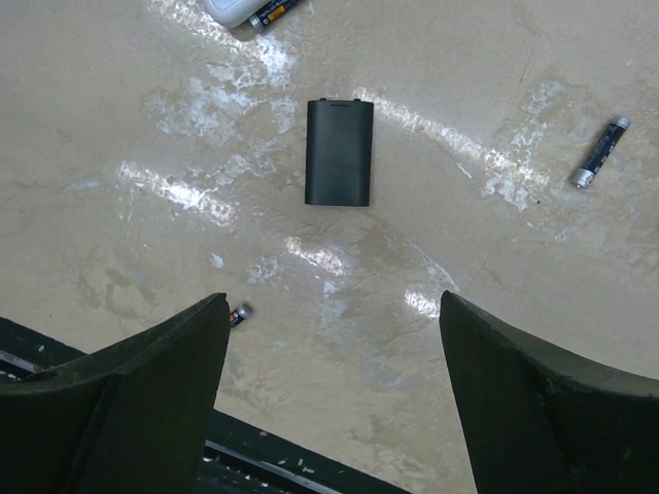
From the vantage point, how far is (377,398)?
285 millimetres

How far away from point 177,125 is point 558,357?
9.56 inches

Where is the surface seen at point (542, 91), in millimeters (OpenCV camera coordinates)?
(118, -94, 232)

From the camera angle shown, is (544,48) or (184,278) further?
(184,278)

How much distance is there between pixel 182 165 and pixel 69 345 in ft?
0.527

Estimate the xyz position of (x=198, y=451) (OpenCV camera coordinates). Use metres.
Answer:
(-0.039, 0.056, 0.113)

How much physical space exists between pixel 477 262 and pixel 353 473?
182 millimetres

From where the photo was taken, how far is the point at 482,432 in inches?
4.12

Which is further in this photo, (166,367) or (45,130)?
(45,130)

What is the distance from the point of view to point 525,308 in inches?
10.33

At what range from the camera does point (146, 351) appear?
3.50 inches

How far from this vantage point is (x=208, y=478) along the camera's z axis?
30.6 cm

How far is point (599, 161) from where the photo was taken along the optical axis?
0.755ft

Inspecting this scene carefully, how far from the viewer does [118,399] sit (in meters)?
0.072

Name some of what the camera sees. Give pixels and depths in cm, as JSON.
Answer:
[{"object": "black battery cover", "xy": [339, 165], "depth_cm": 24.2}]

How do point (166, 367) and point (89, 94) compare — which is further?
point (89, 94)

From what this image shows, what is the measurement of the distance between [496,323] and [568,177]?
17.5cm

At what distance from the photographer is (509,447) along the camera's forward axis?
3.51 inches
